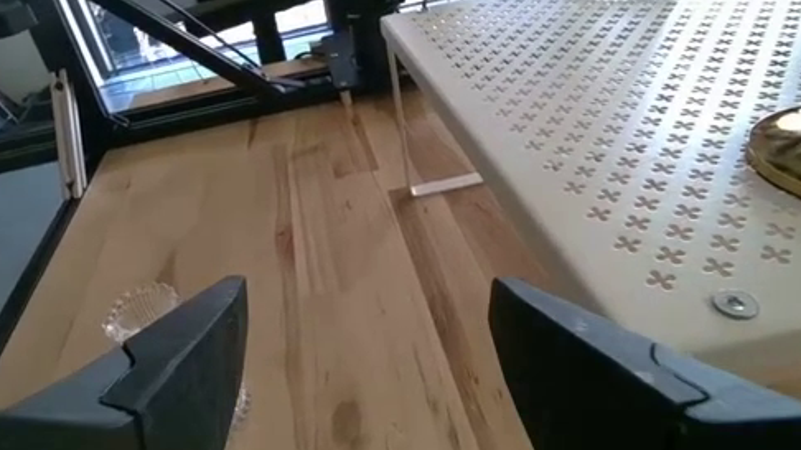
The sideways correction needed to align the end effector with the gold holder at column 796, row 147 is 13.9 cm right.
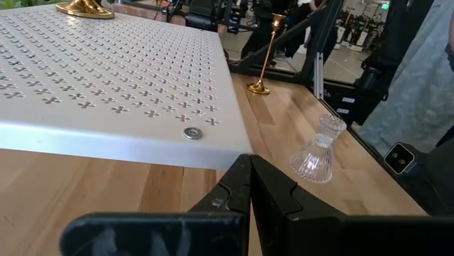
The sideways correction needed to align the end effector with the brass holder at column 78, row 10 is 17.1 cm left.
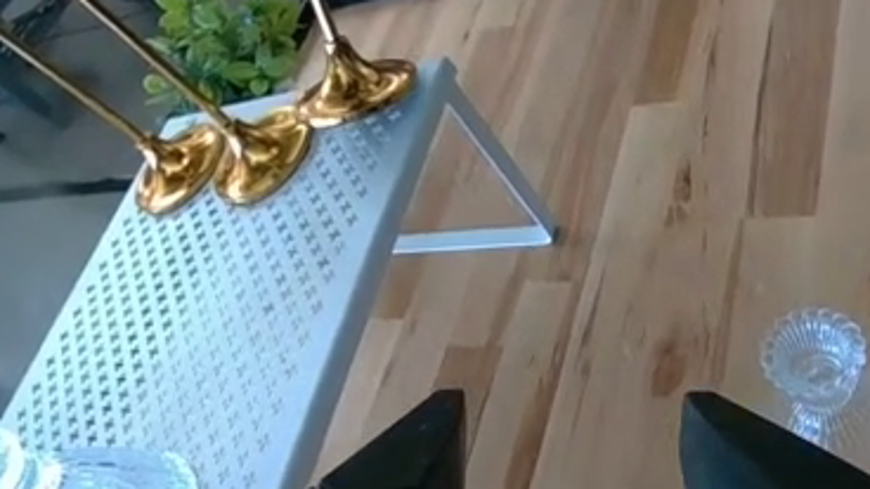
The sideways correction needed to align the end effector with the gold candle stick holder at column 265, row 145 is 14.1 cm left.
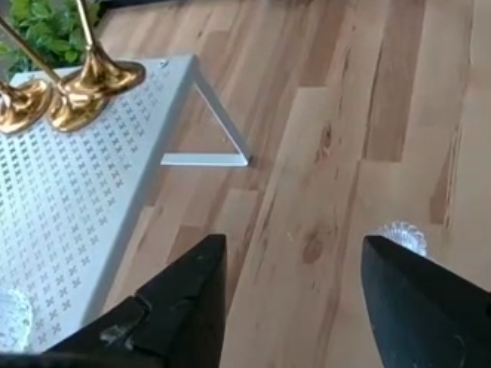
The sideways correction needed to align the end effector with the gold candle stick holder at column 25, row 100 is 22.3 cm left.
